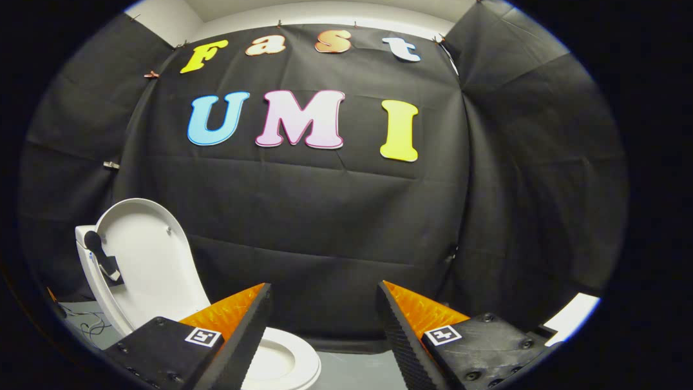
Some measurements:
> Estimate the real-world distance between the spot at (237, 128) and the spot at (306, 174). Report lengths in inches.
16.3 in
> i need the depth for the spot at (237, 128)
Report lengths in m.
0.807 m
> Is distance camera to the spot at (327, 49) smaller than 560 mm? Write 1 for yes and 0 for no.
0
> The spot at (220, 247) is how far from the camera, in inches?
28.4 in
